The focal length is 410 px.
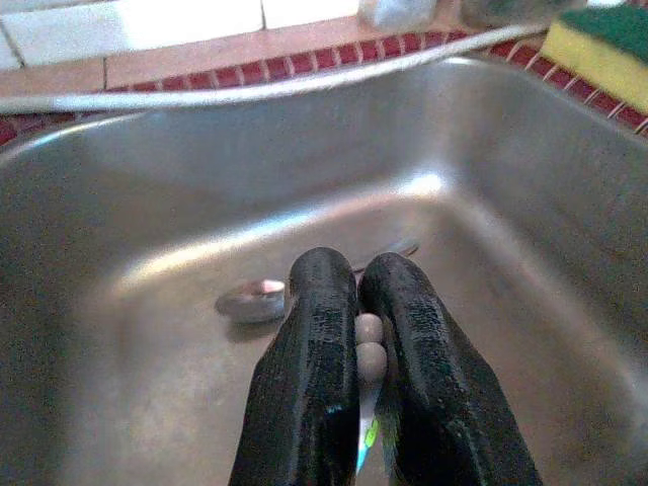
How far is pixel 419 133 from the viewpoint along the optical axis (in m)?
0.37

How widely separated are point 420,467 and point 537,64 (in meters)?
0.32

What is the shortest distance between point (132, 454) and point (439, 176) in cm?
33.9

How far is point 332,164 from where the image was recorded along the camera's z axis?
0.37 m

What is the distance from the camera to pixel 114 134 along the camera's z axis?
0.898 feet

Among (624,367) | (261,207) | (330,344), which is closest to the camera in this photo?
(330,344)

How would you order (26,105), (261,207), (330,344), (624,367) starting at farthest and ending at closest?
(261,207) → (624,367) → (26,105) → (330,344)

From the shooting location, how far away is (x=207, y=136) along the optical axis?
29.9 centimetres

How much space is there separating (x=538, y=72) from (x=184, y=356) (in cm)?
34.3

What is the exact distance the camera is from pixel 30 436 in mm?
219

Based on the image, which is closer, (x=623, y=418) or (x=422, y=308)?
(x=422, y=308)

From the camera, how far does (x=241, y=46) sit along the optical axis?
0.33m

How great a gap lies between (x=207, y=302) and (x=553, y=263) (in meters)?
0.29

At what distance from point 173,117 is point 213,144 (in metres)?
0.04

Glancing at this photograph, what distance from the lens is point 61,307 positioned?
283 millimetres

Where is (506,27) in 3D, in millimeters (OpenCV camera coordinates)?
(140, -166, 316)

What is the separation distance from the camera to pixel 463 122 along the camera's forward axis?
356mm

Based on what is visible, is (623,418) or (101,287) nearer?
(623,418)

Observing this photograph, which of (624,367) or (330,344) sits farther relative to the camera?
(624,367)

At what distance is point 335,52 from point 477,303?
9.29 inches

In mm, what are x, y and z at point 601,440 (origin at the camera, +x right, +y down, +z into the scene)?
(184, 134, 271)

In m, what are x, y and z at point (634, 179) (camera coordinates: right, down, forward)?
(0.194, -0.039, 0.256)

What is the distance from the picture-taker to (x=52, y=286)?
276 mm
